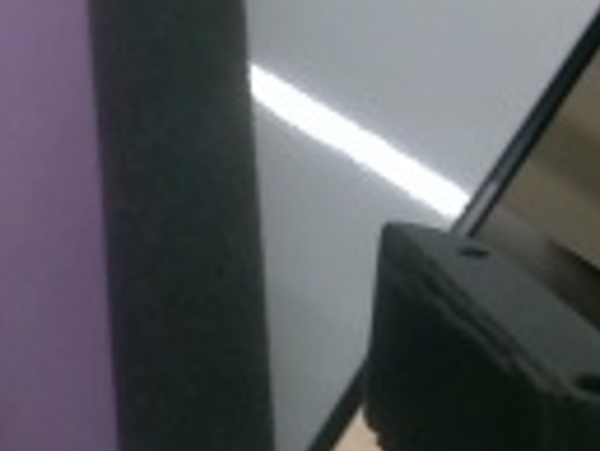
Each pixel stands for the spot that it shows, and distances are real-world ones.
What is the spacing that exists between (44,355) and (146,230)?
0.64 inches

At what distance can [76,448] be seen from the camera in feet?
0.325

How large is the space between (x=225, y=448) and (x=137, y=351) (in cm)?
1.3

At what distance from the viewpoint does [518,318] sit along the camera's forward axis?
0.088 meters

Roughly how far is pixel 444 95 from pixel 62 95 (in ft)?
0.220

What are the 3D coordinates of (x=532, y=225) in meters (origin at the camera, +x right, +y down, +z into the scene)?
(0.332, 0.000, 1.618)

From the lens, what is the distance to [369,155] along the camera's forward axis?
149mm

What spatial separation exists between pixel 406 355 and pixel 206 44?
3.5 cm

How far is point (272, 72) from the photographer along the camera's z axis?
0.482ft

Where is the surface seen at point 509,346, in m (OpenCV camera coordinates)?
(0.016, 0.009, 0.084)

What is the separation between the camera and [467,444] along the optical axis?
8.8cm

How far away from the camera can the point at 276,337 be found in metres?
0.147

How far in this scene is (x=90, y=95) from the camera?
100 millimetres

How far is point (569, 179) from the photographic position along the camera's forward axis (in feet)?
5.111

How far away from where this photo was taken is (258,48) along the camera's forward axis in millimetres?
147

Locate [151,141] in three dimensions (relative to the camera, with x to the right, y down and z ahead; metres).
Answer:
(-0.015, -0.008, 0.101)

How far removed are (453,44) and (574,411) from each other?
0.084m

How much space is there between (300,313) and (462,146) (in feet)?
0.107
